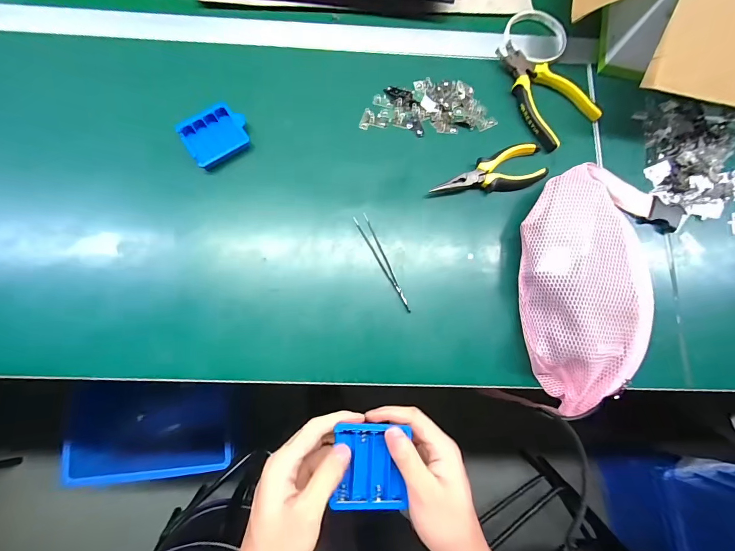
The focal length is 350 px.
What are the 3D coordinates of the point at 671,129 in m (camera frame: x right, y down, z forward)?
(0.410, -0.196, 0.470)

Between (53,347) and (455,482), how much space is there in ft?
1.49

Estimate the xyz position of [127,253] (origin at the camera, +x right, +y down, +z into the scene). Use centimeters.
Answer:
(-28.7, -2.6, 41.7)

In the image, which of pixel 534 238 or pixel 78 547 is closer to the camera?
pixel 534 238

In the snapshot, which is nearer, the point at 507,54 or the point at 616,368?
the point at 616,368

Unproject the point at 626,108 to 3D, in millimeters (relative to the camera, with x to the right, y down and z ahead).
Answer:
(349, -224, 469)

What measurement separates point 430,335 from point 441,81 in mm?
338

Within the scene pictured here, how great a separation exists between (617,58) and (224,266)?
56.6cm

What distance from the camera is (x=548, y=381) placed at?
407 millimetres

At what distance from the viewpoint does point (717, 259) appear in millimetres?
452

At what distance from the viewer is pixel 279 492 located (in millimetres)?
265

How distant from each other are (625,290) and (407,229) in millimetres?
243

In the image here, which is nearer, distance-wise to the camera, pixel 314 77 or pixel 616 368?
pixel 616 368

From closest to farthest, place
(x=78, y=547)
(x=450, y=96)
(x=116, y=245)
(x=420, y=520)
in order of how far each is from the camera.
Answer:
(x=420, y=520) < (x=116, y=245) < (x=450, y=96) < (x=78, y=547)

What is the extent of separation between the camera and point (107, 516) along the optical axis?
4.993 feet

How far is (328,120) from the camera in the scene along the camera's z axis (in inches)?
18.16

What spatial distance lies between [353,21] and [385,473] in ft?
1.80

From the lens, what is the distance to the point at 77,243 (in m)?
0.42

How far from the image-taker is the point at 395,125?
1.519 ft

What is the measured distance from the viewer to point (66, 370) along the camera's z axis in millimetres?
398

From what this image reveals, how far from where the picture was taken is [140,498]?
1.64 m

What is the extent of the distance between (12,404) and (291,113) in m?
1.72

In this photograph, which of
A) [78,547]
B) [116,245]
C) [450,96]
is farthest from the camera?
[78,547]
